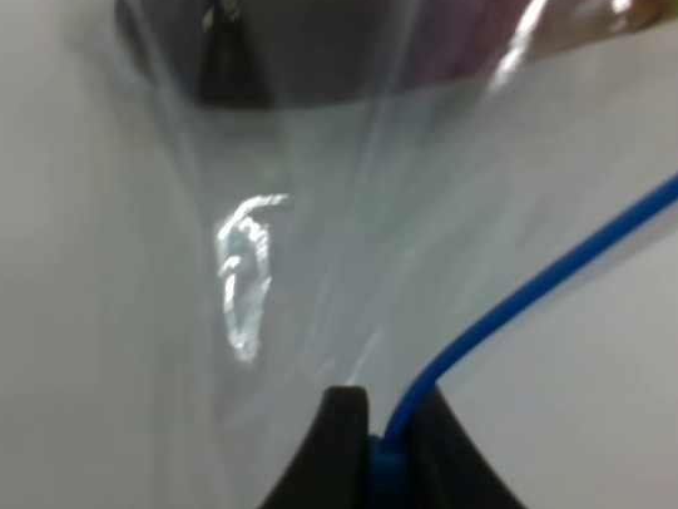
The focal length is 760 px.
Give the depth of the spot at x=114, y=169 relative to the camera. 8.0 inches
Is the blue strip located at x=555, y=272 less than 15 inches away from where the picture was taken? Yes
Give me the range from the camera to the spot at x=140, y=93. 7.9 inches
Could you tell me how far apart the spot at x=321, y=23 and the blue strip located at x=555, y=272 really are? 3.3 inches
Estimate the true distance between the spot at x=227, y=167 and the spot at x=140, y=93. 1.2 inches
